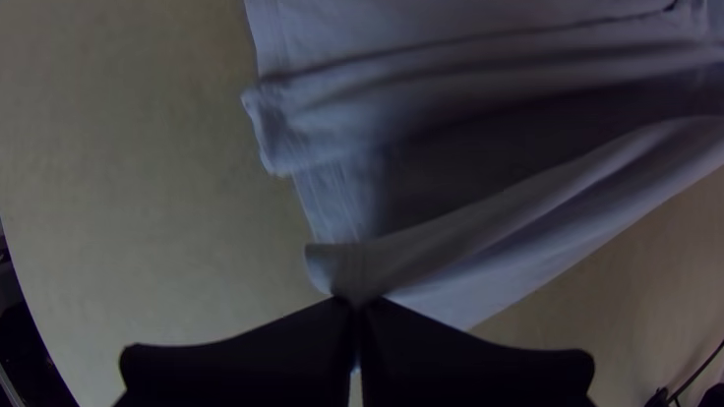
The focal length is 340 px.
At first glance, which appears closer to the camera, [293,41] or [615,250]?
[293,41]

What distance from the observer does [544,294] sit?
0.685ft

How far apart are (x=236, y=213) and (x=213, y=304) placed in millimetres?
62

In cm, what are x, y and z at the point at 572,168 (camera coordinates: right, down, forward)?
(13.6, -2.3, 19.0)

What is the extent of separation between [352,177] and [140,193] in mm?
143

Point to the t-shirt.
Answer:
(535, 196)

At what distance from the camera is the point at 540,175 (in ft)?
0.622

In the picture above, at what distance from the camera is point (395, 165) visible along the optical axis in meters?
0.195

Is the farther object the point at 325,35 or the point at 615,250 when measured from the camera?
the point at 615,250

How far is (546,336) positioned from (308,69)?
24.7 cm

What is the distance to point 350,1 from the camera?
185 millimetres

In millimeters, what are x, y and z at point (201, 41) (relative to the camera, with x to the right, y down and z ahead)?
(-104, -106, 186)

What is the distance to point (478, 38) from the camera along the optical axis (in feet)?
0.629

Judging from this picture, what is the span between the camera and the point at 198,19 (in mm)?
184

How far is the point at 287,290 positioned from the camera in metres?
0.200

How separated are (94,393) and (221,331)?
178mm

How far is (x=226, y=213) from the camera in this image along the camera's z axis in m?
0.196
